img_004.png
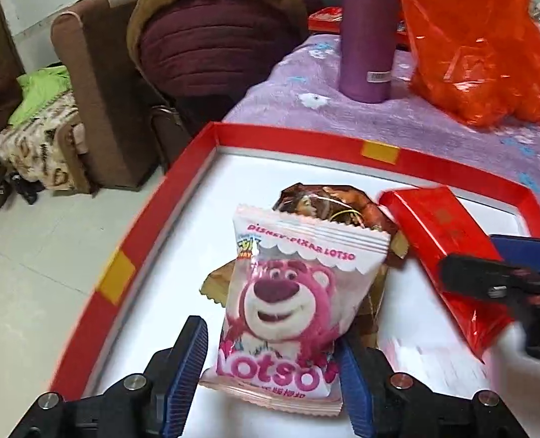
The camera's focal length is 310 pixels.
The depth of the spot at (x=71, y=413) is 59 mm.
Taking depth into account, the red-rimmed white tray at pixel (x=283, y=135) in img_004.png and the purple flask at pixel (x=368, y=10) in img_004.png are 170 mm apart.
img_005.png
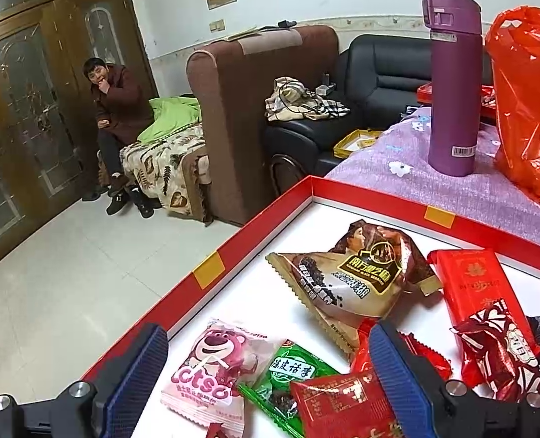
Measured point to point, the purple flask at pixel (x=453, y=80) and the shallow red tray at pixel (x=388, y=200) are 168 mm apart.
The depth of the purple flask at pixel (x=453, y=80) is 265 mm.
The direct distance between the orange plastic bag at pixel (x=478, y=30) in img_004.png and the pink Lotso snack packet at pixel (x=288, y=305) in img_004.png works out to 371 mm.
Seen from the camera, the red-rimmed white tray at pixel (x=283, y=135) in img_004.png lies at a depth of 214 mm.
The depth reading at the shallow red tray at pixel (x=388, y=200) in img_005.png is 246 mm.
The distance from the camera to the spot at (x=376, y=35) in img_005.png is 1393 mm.
